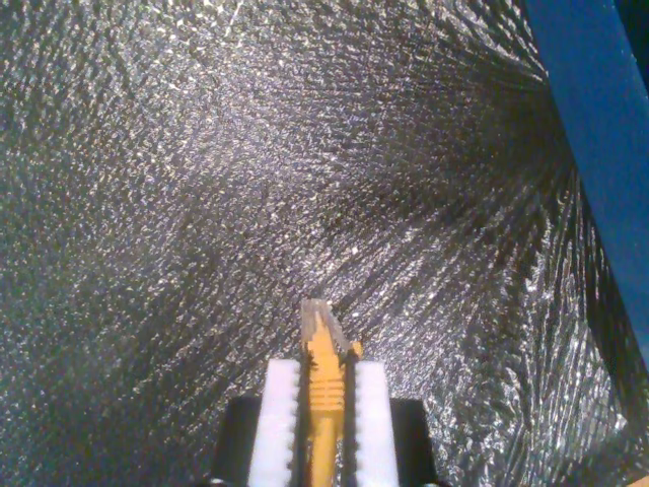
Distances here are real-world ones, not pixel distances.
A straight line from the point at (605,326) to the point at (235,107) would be 26.2 cm long.
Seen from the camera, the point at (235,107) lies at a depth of 37.4 cm.
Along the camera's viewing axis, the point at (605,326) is 38.0 cm out.
